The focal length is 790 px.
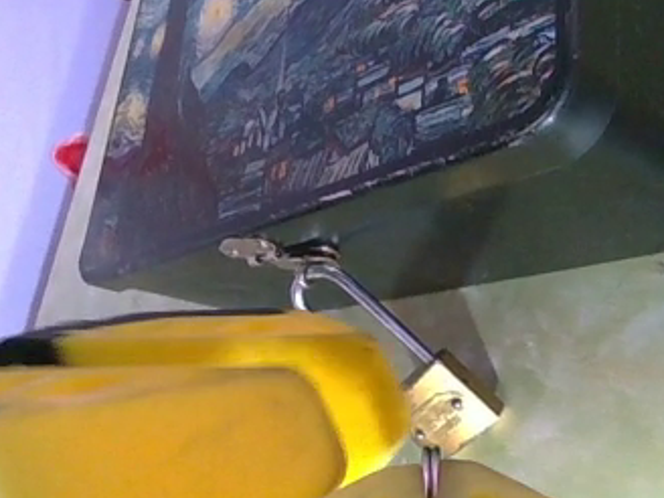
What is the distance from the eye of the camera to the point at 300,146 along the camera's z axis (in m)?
0.212

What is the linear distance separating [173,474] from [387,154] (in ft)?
0.347

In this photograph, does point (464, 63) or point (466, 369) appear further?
point (466, 369)

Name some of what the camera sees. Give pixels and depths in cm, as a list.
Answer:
- dark painted box (432, 15): 17.7 cm
- key (432, 480): 8.6 cm
- padlock (456, 411): 23.8 cm

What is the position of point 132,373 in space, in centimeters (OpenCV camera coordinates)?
(-2.5, 1.5, 10.3)

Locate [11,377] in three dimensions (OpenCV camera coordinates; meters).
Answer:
(-0.043, 0.017, 0.113)

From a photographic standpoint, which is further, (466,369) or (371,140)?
(466,369)

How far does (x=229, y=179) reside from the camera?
24.1 cm

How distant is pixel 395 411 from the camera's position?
4.49 inches

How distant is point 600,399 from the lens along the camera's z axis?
216mm

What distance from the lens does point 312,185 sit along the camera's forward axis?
7.90 inches

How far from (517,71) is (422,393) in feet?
0.395

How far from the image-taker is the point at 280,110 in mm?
226

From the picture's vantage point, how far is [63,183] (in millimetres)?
735

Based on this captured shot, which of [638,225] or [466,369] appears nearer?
[638,225]

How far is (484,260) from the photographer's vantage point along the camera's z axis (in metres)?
0.233

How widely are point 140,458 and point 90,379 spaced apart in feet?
0.065

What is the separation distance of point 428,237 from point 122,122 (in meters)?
0.174
